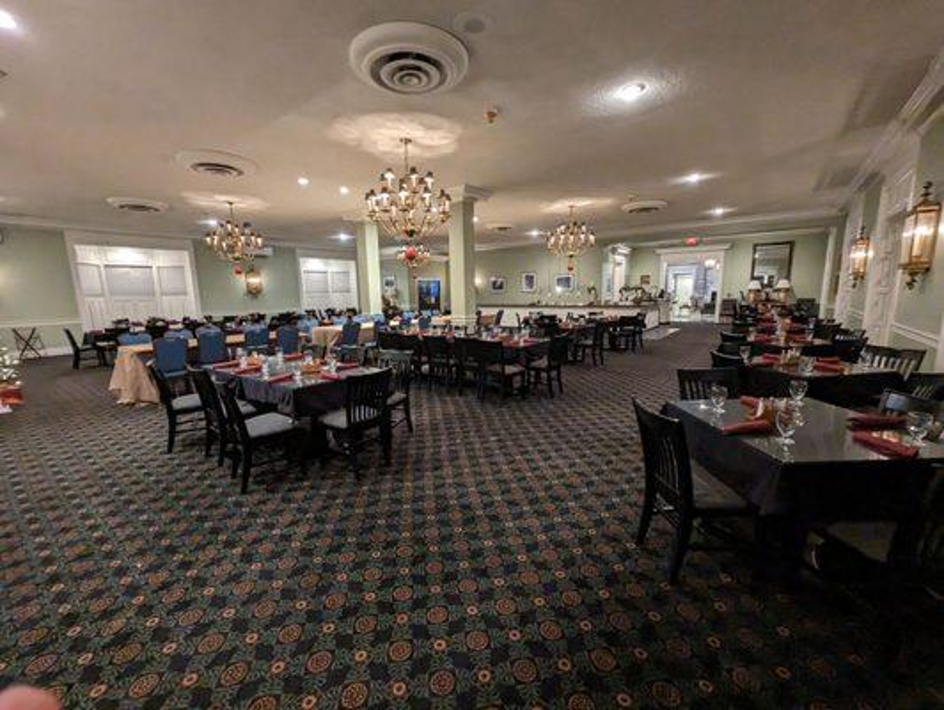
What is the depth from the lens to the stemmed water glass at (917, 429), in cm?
185.7
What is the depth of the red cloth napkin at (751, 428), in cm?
204.9
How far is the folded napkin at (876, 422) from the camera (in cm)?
211.3
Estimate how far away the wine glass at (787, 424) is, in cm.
195.7
